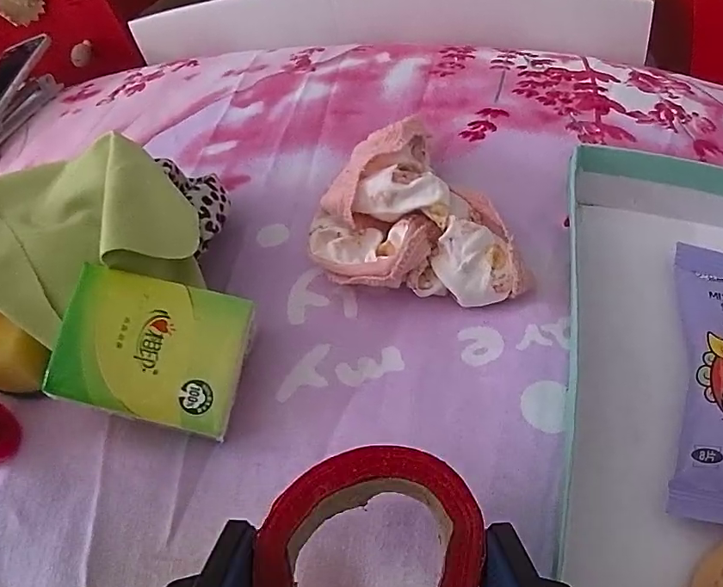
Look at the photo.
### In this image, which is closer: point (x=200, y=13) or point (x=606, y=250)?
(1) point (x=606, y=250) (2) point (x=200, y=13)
1

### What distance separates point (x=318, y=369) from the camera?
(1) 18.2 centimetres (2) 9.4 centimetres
1

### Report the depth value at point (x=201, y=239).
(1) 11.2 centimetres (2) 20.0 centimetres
2

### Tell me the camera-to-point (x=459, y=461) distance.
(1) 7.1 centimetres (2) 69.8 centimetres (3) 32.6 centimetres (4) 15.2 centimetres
4

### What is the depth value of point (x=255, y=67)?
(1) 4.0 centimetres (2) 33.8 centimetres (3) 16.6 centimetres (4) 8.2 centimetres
2

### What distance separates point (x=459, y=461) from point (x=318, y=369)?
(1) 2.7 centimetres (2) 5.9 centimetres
2

